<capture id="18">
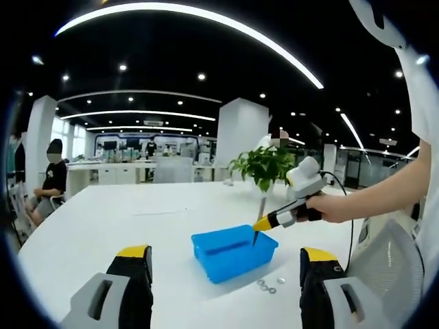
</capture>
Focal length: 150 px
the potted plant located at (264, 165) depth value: 728 millimetres
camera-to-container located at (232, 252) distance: 329 millimetres
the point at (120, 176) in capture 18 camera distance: 2034 millimetres
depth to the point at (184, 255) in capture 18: 300 millimetres
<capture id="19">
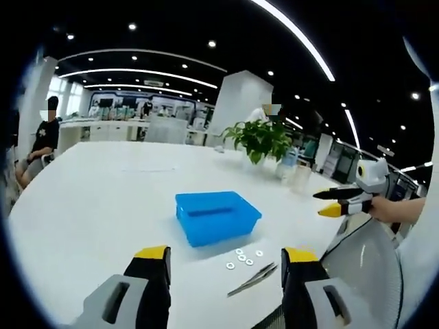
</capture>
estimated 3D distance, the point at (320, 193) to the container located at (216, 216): 263 millimetres
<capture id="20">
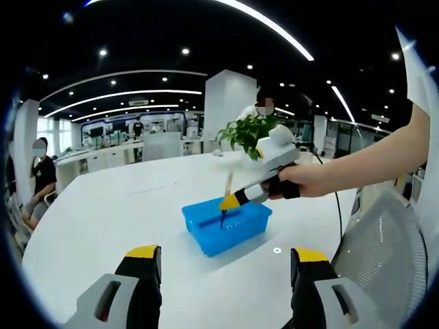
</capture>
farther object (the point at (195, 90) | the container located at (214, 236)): the point at (195, 90)
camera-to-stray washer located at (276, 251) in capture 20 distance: 254 millimetres
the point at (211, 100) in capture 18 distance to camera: 3617 millimetres
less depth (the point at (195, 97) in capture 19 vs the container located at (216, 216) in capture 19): the container located at (216, 216) in capture 19
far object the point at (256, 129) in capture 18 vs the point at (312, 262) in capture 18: the point at (256, 129) in capture 18
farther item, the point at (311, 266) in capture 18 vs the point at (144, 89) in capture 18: the point at (144, 89) in capture 18
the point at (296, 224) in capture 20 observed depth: 337 millimetres
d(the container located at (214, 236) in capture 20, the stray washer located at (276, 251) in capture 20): 134 millimetres
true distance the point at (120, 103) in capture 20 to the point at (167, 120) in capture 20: 2032 millimetres
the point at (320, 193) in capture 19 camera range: 290 millimetres
